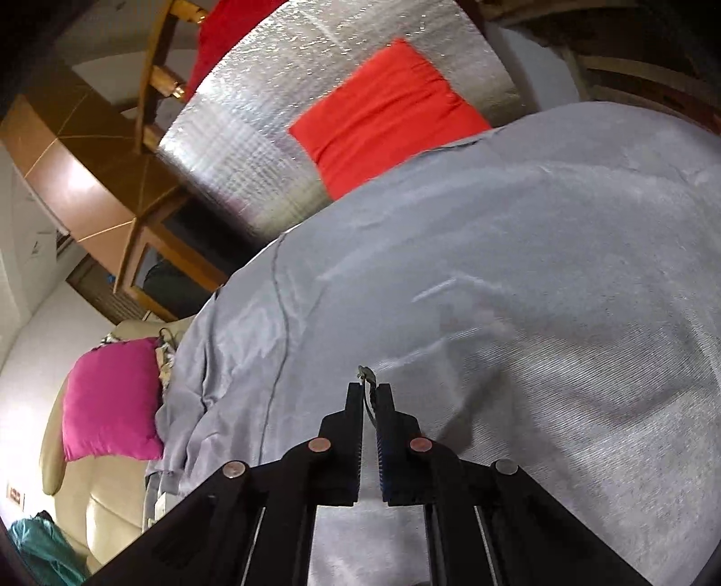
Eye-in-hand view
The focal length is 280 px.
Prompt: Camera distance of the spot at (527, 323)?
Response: Roughly 17.0 cm.

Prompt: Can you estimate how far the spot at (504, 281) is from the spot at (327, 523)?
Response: Roughly 24.6 cm.

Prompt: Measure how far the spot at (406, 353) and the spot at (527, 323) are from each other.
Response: Roughly 10.5 cm.

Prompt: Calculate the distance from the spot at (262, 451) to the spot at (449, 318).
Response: Roughly 26.2 cm.

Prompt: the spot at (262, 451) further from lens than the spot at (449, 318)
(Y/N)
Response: Y.

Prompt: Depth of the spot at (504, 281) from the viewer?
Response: Roughly 20.5 cm.

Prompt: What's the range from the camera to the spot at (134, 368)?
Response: Roughly 56.3 cm.

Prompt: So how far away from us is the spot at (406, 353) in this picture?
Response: Roughly 23.5 cm.

